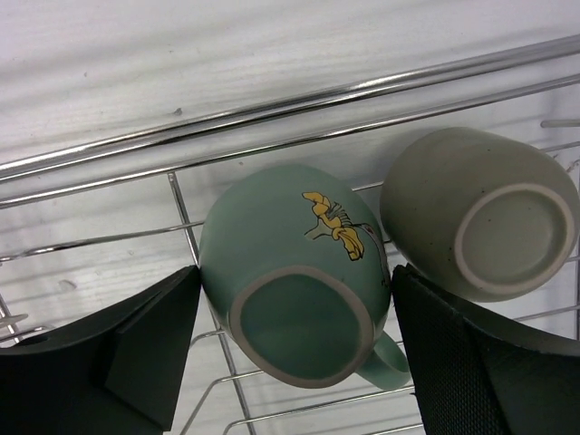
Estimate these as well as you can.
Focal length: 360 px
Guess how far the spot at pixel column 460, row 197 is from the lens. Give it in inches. around 4.6 inches
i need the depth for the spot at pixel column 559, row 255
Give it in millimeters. around 120 millimeters
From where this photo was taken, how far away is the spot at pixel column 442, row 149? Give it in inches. around 5.4 inches
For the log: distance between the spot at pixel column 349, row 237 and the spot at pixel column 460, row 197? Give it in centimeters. around 3.9 centimeters
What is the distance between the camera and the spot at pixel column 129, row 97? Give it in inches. around 7.0 inches
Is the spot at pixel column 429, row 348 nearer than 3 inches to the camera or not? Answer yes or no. no
